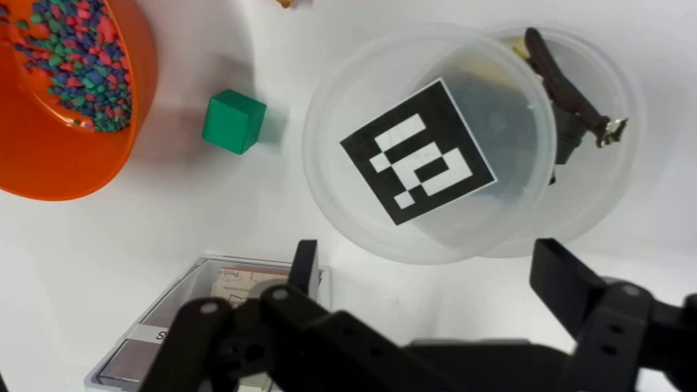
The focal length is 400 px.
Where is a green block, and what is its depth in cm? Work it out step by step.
Pixel: (236, 113)
Endpoints: (222, 147), (243, 95)
Apparent span = √((243 − 222)² + (147 − 95)²) = 56 px
Actual span ≈ 3.8 cm
Depth = focal length × actual span / apparent span = 400 × 3.8 / 56 = 27.1 cm
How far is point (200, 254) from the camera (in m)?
0.355
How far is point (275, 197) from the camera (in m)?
0.314
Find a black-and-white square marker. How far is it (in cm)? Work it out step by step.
Pixel: (415, 151)
Endpoints: (369, 186), (469, 129)
Apparent span = √((469 − 369)² + (186 − 129)²) = 115 px
Actual span ≈ 5.8 cm
Depth = focal length × actual span / apparent span = 400 × 5.8 / 115 = 20.2 cm
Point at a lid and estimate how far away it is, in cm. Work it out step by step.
Pixel: (444, 55)
Endpoints: (323, 212), (538, 80)
Apparent span = √((538 − 323)² + (212 − 80)²) = 252 px
Actual span ≈ 12.5 cm
Depth = focal length × actual span / apparent span = 400 × 12.5 / 252 = 19.8 cm
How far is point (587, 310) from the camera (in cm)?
12.3
